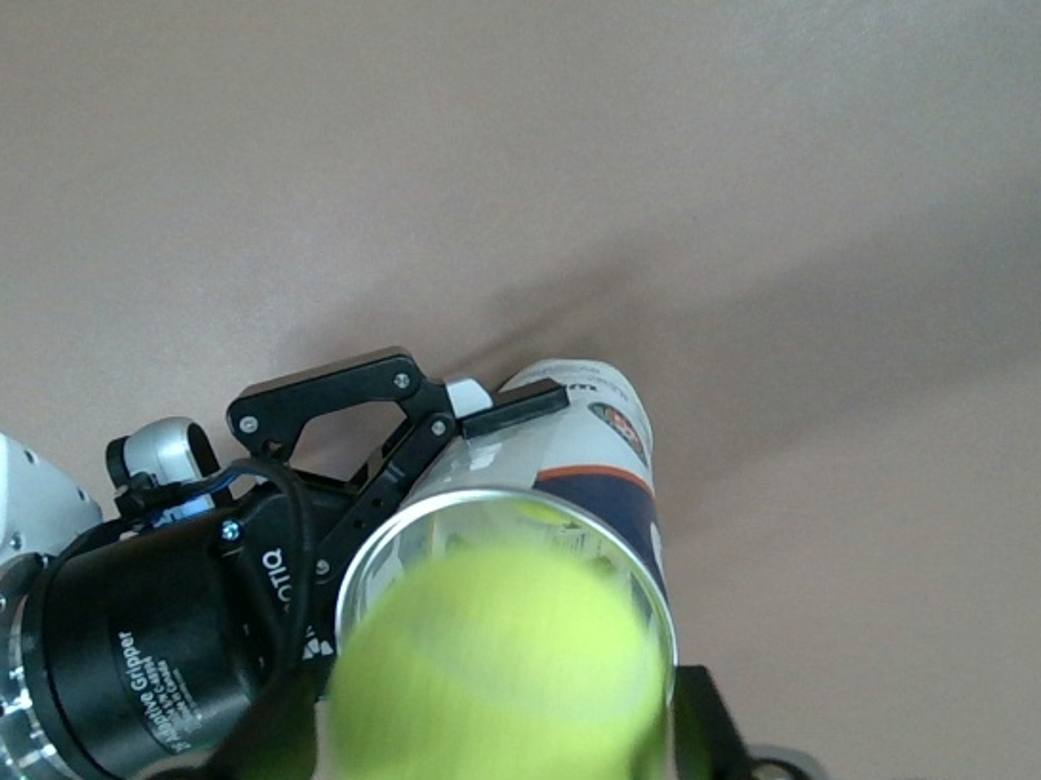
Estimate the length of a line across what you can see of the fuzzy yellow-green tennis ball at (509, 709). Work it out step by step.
True size ≈ 6.5 cm
Opposite edges: (332, 709), (665, 709)
Size in pixels = 665 - 332 = 333 px
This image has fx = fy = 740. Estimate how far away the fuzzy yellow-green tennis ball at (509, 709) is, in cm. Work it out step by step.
Distance from the camera = focal length * true size / size in pixels = 740 * 6.5 / 333 = 14.4 cm
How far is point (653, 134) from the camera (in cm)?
32.0
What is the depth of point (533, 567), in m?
0.144
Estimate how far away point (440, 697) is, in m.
0.136
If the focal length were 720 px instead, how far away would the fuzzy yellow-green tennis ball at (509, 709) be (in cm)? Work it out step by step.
Distance from the camera = focal length * true size / size in pixels = 720 * 6.5 / 333 = 14.1 cm
